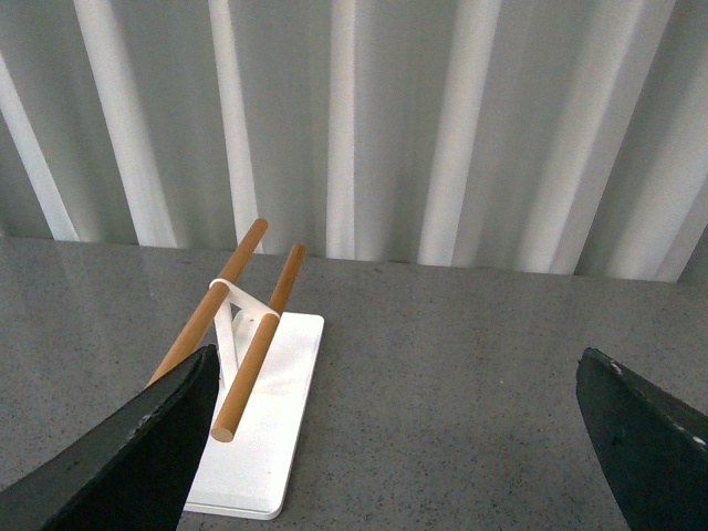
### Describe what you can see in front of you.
A flat white base with rounded corners sits on a speckled surface, with a white support holding two long rods at a slant. Pleated curtains hang behind it. The dark fingers of my gripper show at the left and right edges, and the right side of the surface is clear.

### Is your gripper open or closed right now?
Open.

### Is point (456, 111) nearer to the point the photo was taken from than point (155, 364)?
No.

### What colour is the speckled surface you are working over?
The surface is dark grey.

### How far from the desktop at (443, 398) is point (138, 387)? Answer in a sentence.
Taking depth into account, point (138, 387) and the desktop at (443, 398) are 311 mm apart.

